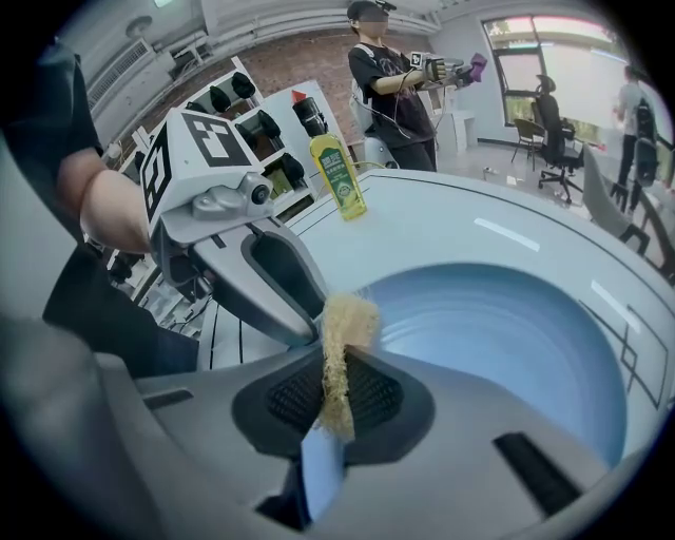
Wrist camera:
**Question:** Please report the distance between the lens and the yellow sponge at pixel x=340, y=327.
**Answer:** 10.2 centimetres

**Question:** Is it point x=218, y=175 or point x=342, y=207 that's closer to the camera?
**Answer:** point x=218, y=175

**Question:** Could you estimate how far point x=261, y=320 is from the camera?
**Answer:** 9.7 centimetres

**Question:** Order point x=444, y=315 and point x=312, y=275 by distance to the camera: which is closest?
**Answer:** point x=444, y=315

**Question:** How much distance separates the camera from point x=445, y=310?
**Answer:** 11.2 centimetres

**Question:** Determine the distance from the yellow sponge at pixel x=340, y=327 to point x=261, y=320.
**Answer:** 5.3 centimetres

